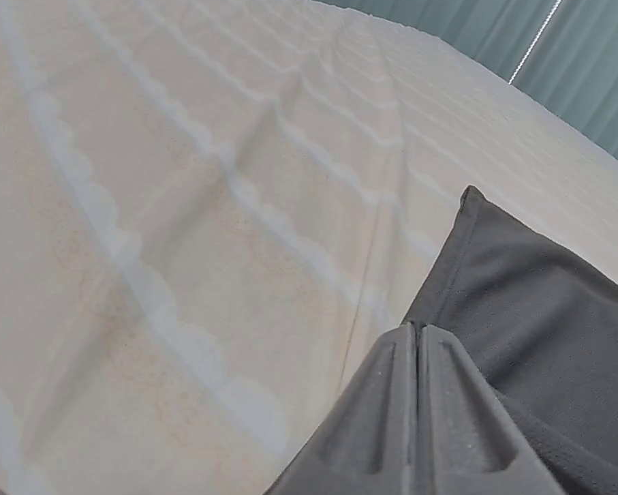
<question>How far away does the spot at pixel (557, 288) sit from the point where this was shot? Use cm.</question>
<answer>Roughly 22 cm.</answer>
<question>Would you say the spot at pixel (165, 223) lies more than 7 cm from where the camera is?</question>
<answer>Yes.</answer>
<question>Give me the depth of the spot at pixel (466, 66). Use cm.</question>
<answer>Roughly 90 cm.</answer>
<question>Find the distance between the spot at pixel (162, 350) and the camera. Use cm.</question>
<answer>Roughly 13 cm.</answer>
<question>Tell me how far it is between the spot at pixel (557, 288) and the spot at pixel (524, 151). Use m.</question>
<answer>Roughly 0.34 m.</answer>
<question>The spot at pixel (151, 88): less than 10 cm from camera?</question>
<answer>No.</answer>
